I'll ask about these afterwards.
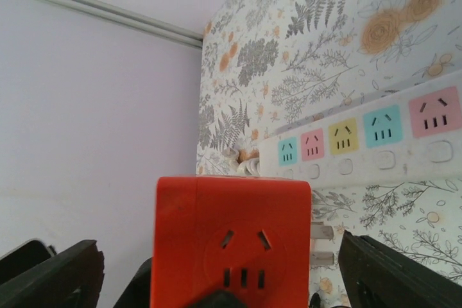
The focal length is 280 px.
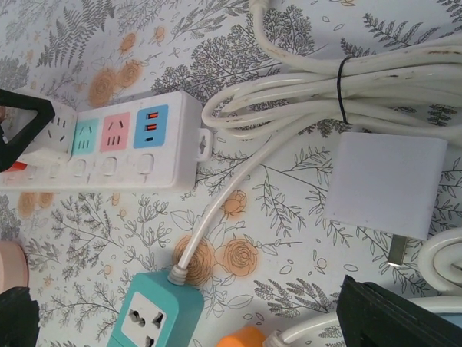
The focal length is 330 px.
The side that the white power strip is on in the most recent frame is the left.
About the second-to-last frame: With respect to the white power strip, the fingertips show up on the left side of the frame.
